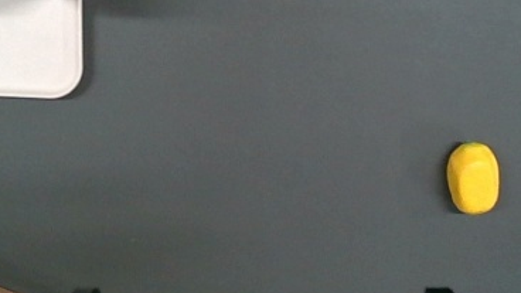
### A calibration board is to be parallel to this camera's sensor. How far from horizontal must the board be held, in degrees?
12

